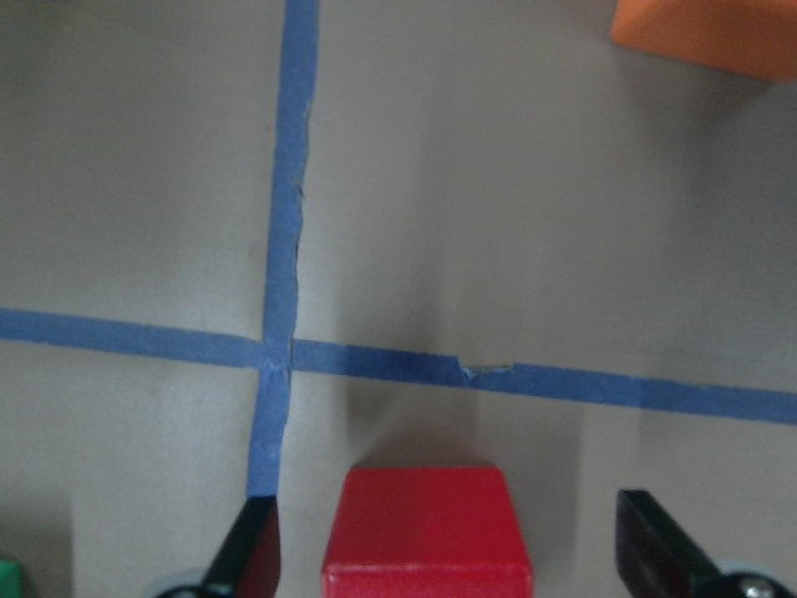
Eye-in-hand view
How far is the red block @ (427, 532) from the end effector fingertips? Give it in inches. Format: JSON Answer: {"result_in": 0.5}
